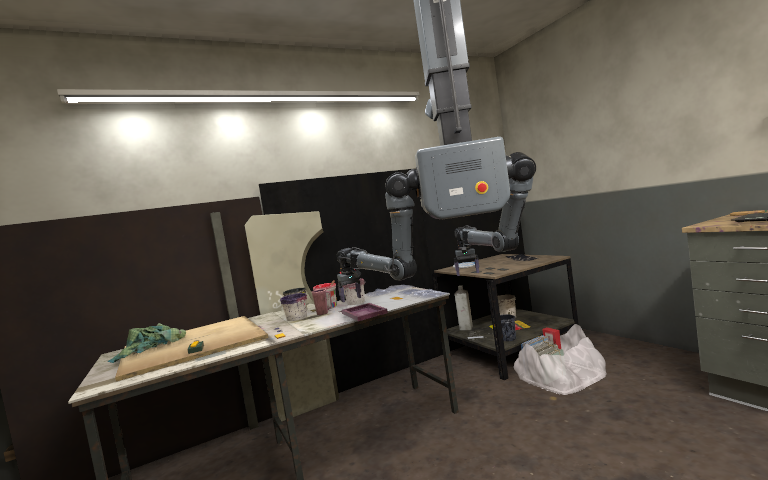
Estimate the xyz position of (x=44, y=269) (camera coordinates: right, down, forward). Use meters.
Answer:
(-1.746, 0.152, 2.034)

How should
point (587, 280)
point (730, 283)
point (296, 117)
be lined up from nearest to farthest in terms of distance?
point (730, 283), point (296, 117), point (587, 280)

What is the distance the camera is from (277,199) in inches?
101.72

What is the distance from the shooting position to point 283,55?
107.95 inches

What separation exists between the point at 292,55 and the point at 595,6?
7.020ft

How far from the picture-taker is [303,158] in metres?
2.80

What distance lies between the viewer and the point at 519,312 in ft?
10.89

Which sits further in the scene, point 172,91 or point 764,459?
point 172,91

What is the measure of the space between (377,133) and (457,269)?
4.761ft

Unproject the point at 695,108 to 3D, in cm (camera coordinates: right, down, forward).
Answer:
(184.6, -77.9, 234.5)

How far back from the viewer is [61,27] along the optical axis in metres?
2.14

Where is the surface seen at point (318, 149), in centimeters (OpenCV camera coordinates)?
(-47.2, -65.2, 285.1)

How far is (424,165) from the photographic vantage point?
57.81 inches

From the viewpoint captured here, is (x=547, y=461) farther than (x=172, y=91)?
No

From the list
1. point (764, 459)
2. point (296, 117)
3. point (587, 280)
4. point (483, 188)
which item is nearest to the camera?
point (483, 188)

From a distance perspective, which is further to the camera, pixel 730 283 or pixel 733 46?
pixel 733 46

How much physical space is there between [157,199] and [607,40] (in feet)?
10.28

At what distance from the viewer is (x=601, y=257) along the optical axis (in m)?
3.03

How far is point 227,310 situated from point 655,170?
288.7 cm

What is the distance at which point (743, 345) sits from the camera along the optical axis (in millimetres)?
1850

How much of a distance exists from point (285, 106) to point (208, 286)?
4.308 ft

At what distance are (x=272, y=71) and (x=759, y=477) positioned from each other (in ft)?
10.57

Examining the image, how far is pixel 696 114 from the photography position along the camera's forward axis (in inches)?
92.33
